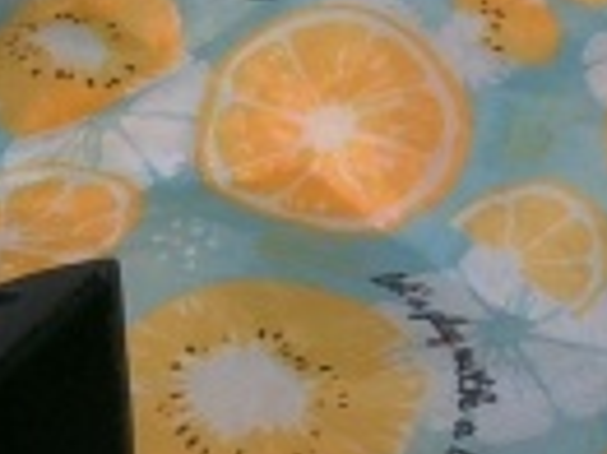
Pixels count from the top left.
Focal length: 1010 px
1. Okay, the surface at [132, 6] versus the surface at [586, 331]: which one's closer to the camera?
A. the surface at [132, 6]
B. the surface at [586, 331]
B. the surface at [586, 331]
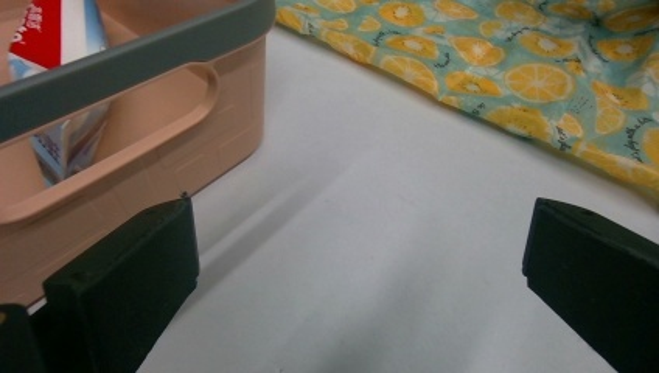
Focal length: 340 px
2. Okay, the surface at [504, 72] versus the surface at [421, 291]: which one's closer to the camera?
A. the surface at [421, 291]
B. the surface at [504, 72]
A. the surface at [421, 291]
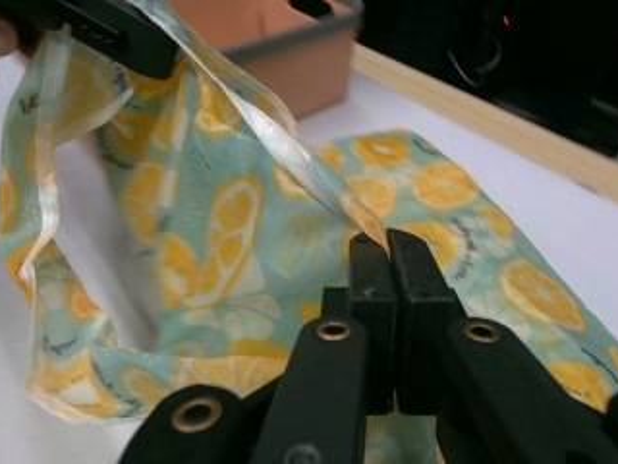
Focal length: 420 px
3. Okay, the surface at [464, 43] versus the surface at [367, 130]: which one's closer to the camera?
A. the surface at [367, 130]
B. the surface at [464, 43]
A. the surface at [367, 130]
